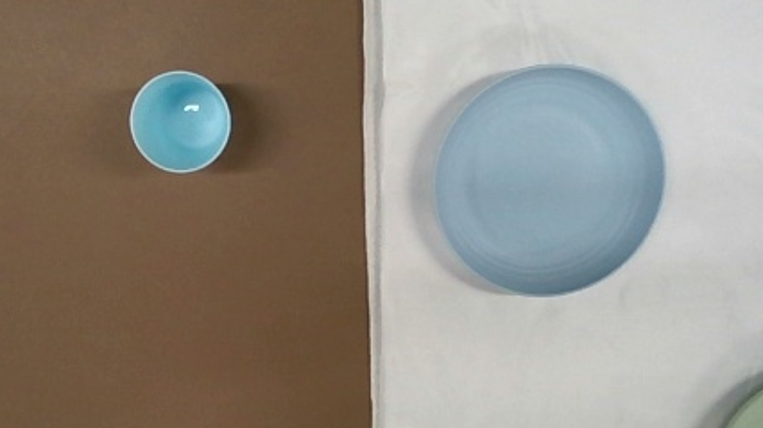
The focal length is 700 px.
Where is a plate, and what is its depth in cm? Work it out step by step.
Position in the image: (550, 162)
Edges: (436, 179), (663, 179)
Span in the image = 663 − 436 = 227 px
Actual span ≈ 19.7 cm
Distance = focal length × actual span ÷ span in the image = 700 × 19.7 ÷ 227 = 60.7 cm
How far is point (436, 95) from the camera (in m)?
0.60
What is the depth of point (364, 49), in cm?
59.8
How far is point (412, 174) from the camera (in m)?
0.61
